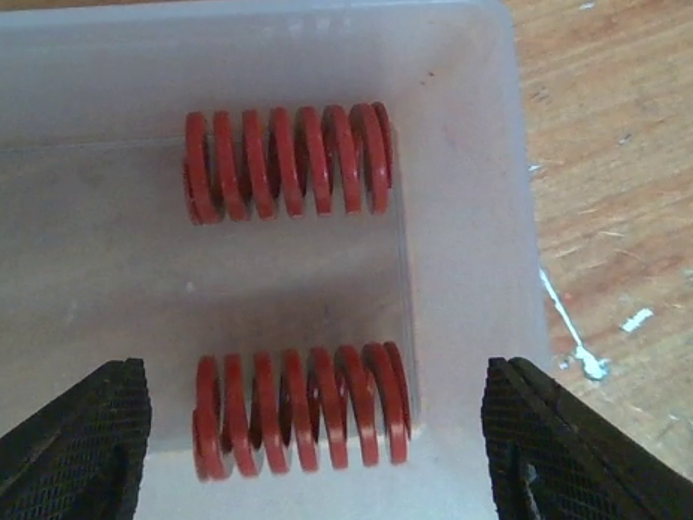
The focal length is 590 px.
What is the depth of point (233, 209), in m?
0.145
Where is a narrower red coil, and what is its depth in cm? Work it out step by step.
Pixel: (315, 390)
Endpoints: (193, 419), (408, 402)
Span in the image = √((408 - 193)² + (419 - 402)²) = 216 px
Actual span ≈ 5.0 cm
Depth = focal length · actual span / span in the image = 590 · 5.0 / 216 = 13.7 cm
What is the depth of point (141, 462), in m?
0.093
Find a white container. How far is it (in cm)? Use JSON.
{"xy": [12, 247], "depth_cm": 16.9}
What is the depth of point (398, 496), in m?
0.164
